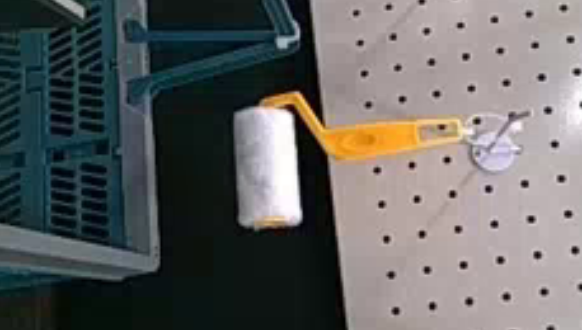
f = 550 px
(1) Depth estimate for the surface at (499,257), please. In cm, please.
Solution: About 41.5 centimetres from the camera.
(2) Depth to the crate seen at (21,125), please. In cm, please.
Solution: Estimated at 41.3 centimetres.
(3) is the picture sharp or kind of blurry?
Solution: a bit blurry and low-res
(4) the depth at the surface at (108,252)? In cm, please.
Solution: I'd estimate 30.8 centimetres.
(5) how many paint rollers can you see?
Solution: there's just one paint roller.
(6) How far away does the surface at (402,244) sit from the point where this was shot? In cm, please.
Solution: Approximately 43.4 centimetres.
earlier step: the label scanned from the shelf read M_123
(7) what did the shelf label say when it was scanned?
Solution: M_123
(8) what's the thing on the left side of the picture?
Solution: a teal and grey plastic crate
